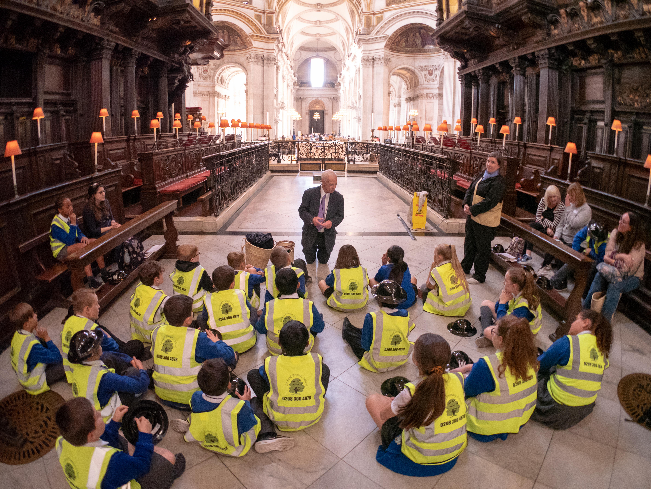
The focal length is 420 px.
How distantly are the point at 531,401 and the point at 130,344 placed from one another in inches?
122

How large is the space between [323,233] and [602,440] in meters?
4.07

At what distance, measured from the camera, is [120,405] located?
2.82 m

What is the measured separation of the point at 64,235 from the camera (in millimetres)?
4809

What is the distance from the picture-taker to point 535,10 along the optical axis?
9828 mm

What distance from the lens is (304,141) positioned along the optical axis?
1161 inches

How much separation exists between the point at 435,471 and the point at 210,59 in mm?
19205

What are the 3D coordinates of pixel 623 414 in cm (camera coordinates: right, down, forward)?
(218, 124, 307)

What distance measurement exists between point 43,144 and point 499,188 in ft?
27.9

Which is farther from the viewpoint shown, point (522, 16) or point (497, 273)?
point (522, 16)

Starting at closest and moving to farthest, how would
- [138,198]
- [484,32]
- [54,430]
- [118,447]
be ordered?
[118,447] < [54,430] < [138,198] < [484,32]

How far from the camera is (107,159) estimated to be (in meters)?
8.18

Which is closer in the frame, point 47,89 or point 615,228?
point 615,228

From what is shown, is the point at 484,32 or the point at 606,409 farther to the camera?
the point at 484,32

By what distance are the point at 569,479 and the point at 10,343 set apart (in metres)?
4.72

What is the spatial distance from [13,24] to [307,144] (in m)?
13.5

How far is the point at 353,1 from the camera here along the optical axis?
31.5 metres

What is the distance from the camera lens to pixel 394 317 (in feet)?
10.8

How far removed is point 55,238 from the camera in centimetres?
477

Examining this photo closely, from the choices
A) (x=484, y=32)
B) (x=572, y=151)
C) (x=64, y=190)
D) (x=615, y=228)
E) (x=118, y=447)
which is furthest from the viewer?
(x=484, y=32)

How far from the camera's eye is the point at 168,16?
35.6 feet

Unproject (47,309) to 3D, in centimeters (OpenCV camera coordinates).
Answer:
(-310, 72, 469)

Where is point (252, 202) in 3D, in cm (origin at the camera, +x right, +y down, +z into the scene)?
(-191, -109, 1103)
